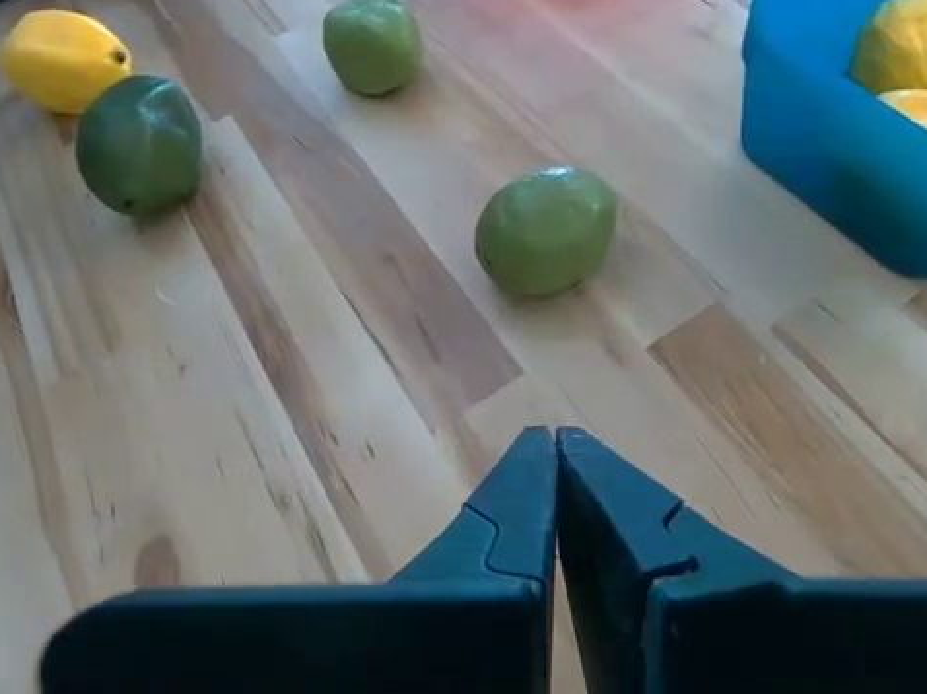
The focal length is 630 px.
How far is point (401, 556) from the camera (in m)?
0.219
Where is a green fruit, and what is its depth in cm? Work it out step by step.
Location: (138, 129)
Opposite edges: (138, 76), (138, 214)
Span in pixels = 214 − 76 = 138 px
Actual span ≈ 6.5 cm
Distance from the camera = focal length × actual span ÷ span in pixels = 630 × 6.5 ÷ 138 = 29.7 cm
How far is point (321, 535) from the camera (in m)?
0.226
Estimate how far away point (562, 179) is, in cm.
24.6
